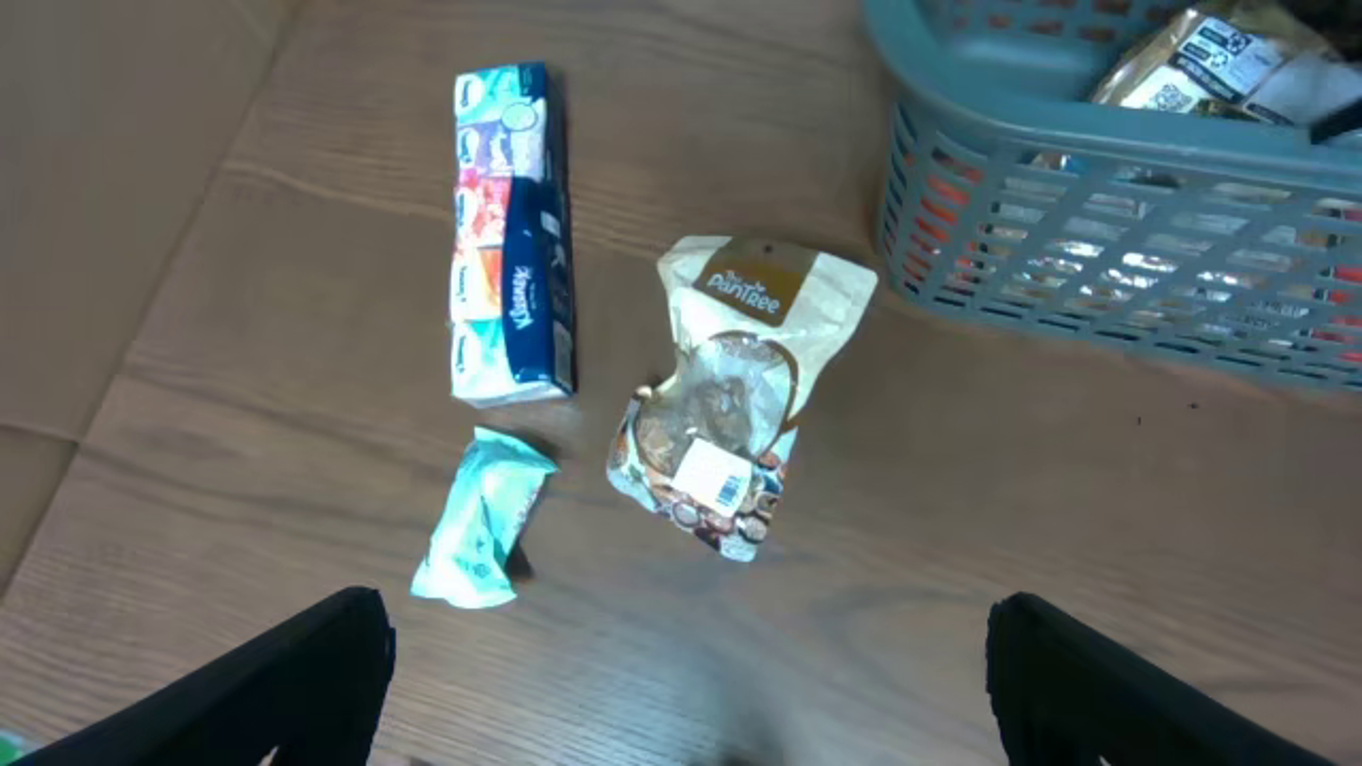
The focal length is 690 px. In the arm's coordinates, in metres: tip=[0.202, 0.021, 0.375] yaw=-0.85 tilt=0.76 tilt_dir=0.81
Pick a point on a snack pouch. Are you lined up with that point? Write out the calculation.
Snack pouch: at (769, 298)
Spot straight below the gripper: (728, 602)
Offset right in the picture ≈ 0.030 m
Offset up in the picture ≈ 0.197 m
Picture right, in the arm's axes = (cos(yaw), sin(yaw)) = (cos(-0.85), sin(-0.85)) = (0.660, -0.751)
Picture up, in the arm's axes = (-sin(yaw), cos(yaw)) = (0.751, 0.660)
Move = offset right × picture right + offset up × picture up = 0.030 × (0.660, -0.751) + 0.197 × (0.751, 0.660) = (0.168, 0.107) m
New position = tip + move = (0.202, 0.021) + (0.168, 0.107) = (0.370, 0.128) m
Distance to move = √(0.168² + 0.107²) = 0.199 m
Lined up (within 0.02 m)? 0.199 ≥ 0.02, so no
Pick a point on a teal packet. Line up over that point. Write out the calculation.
Teal packet: at (503, 469)
Spot straight below the gripper: (728, 602)
Offset right in the picture ≈ -0.148 m
Offset up in the picture ≈ 0.083 m
Picture right, in the arm's axes = (cos(yaw), sin(yaw)) = (cos(-0.85), sin(-0.85)) = (0.660, -0.751)
Picture up, in the arm's axes = (-sin(yaw), cos(yaw)) = (0.751, 0.660)
Move = offset right × picture right + offset up × picture up = -0.148 × (0.660, -0.751) + 0.083 × (0.751, 0.660) = (-0.035, 0.166) m
New position = tip + move = (0.202, 0.021) + (-0.035, 0.166) = (0.167, 0.187) m
Distance to move = √((-0.035)² + 0.166²) = 0.170 m
Already lined up (within 0.02 m)? 0.170 ≥ 0.02, so no
